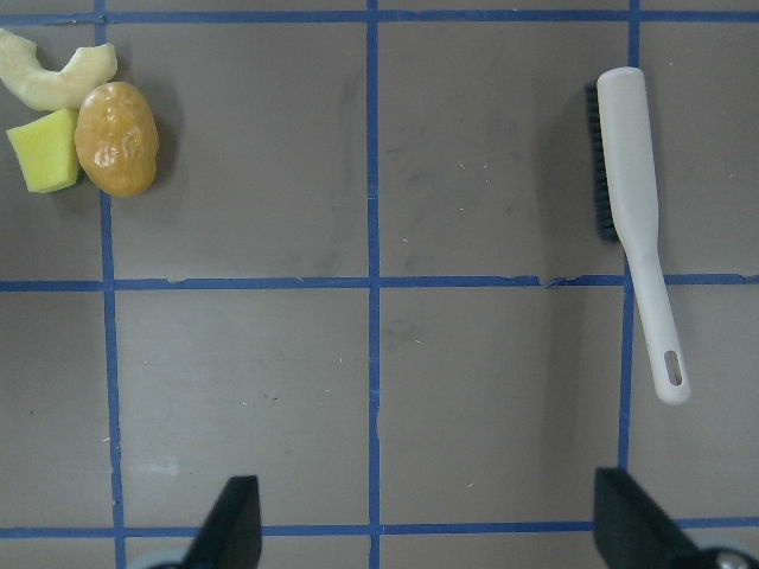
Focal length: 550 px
How far apart are the yellow sponge block at (43, 142) and the potato at (116, 135) in real space, point to point? Measure in centimeters. No need to be exact. -> About 8 cm.
How far away does the potato at (116, 135) sit from the point where this was shot? Measure in centimeters. No need to be exact. -> About 45 cm.
Tell me how long the potato at (116, 135) is, end to end. Measure in centimeters. No need to be exact. -> About 9 cm.
